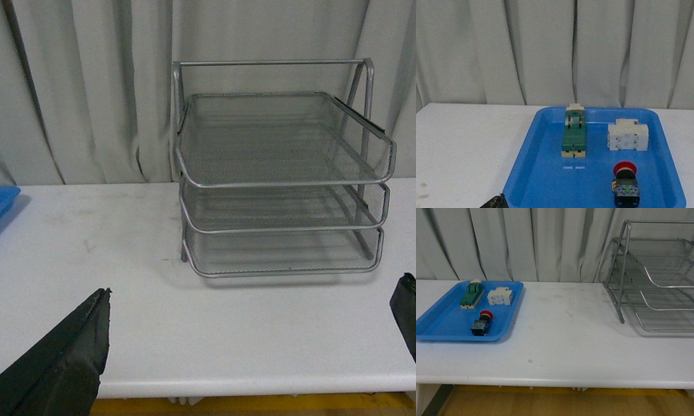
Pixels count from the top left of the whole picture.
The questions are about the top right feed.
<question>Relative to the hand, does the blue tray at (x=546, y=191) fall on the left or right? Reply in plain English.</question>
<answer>The blue tray at (x=546, y=191) is positioned to the gripper's left.</answer>
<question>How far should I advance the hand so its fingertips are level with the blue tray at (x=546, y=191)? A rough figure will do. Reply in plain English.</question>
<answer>To be level with the blue tray at (x=546, y=191), the gripper must still advance 12 inches.</answer>
